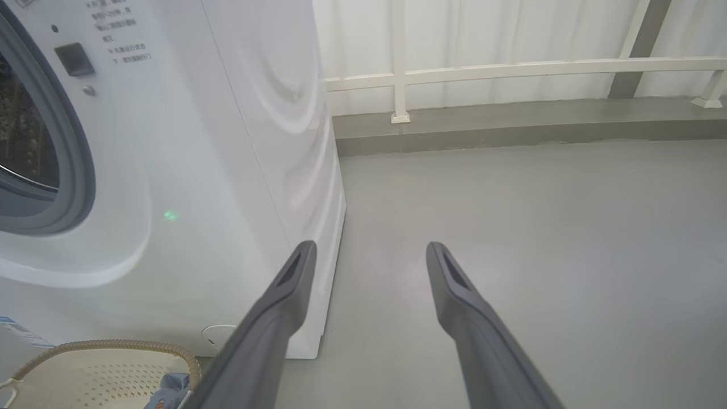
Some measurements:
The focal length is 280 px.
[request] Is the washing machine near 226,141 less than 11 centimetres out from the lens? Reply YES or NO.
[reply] NO
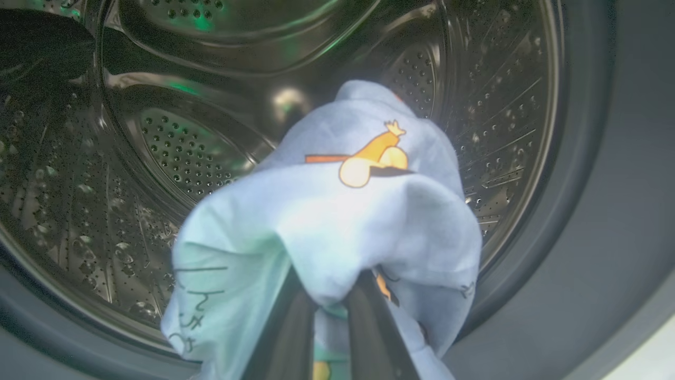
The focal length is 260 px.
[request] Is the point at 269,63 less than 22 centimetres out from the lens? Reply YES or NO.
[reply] NO
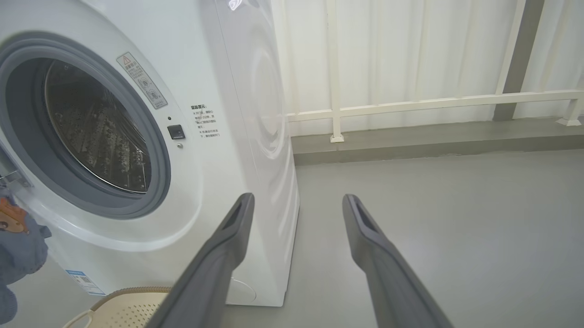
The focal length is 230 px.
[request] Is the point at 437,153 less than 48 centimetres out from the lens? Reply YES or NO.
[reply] NO
